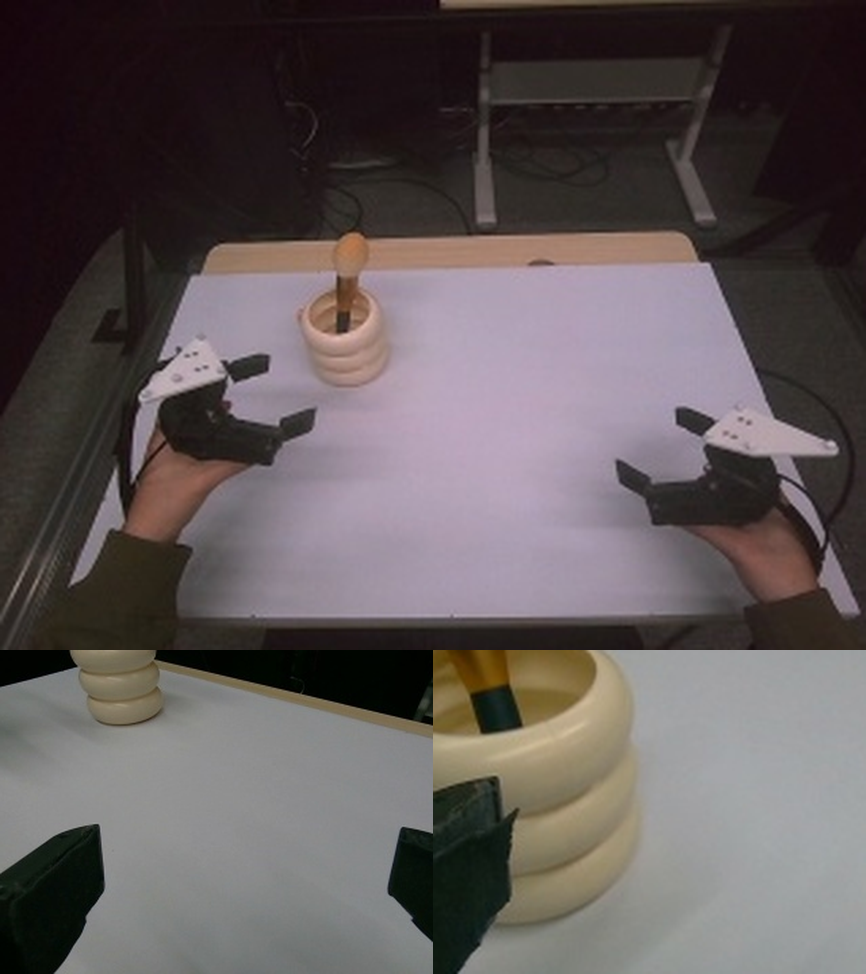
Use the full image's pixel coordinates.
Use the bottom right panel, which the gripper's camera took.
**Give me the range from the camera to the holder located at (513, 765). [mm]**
Roughly 185 mm

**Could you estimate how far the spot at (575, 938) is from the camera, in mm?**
Roughly 238 mm

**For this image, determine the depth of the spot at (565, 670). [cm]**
Roughly 24.0 cm

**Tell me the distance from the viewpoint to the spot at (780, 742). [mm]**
Roughly 329 mm

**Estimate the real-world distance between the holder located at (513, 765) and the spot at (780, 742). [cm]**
Roughly 19.5 cm

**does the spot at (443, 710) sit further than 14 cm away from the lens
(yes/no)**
Yes

